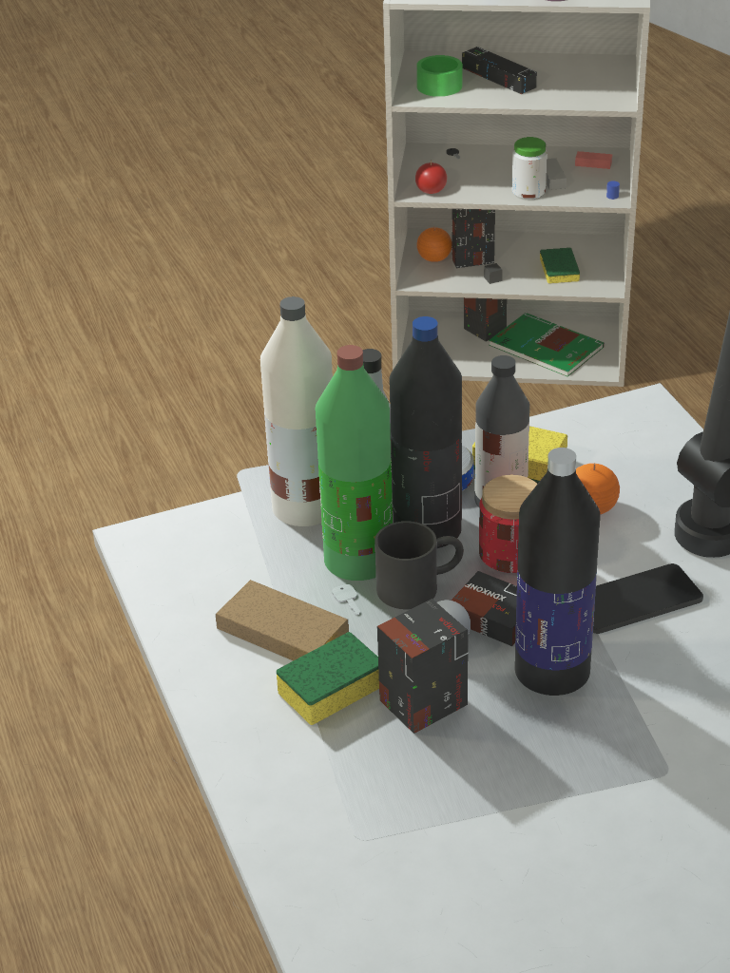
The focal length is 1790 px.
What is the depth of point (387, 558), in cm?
214.1
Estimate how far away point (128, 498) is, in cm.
370.6
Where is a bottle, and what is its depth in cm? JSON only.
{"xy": [556, 580], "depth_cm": 195.0}
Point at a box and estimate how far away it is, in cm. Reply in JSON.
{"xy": [278, 621], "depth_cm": 213.3}
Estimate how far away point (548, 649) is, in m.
2.01
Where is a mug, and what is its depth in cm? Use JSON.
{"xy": [410, 563], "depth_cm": 213.7}
